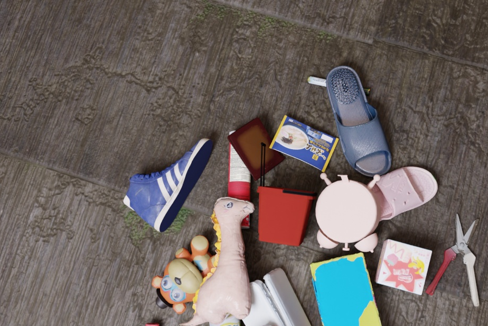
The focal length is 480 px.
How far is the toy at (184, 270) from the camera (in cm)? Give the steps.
Opposite edges: (209, 243), (155, 302)
Real span across the view ≈ 17.3 cm
Span in the image = sqrt((209 - 155)^2 + (302 - 243)^2) = 80 px
Depth = focal length * real span / span in the image = 480 * 17.3 / 80 = 103.8 cm
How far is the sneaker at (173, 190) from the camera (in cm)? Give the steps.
Opposite edges: (208, 138), (154, 229)
Real span across the view ≈ 23.7 cm
Span in the image = sqrt((208 - 154)^2 + (229 - 138)^2) = 106 px
Depth = focal length * real span / span in the image = 480 * 23.7 / 106 = 107.3 cm
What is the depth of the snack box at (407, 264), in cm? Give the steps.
Opposite edges: (379, 260), (427, 272)
Real span across the view ≈ 10.5 cm
Span in the image = sqrt((427 - 379)^2 + (272 - 260)^2) = 49 px
Depth = focal length * real span / span in the image = 480 * 10.5 / 49 = 102.9 cm
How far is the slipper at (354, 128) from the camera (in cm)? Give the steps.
Opposite edges: (338, 66), (374, 175)
Real span across the view ≈ 25.0 cm
Span in the image = sqrt((374 - 338)^2 + (175 - 66)^2) = 115 px
Depth = focal length * real span / span in the image = 480 * 25.0 / 115 = 104.3 cm
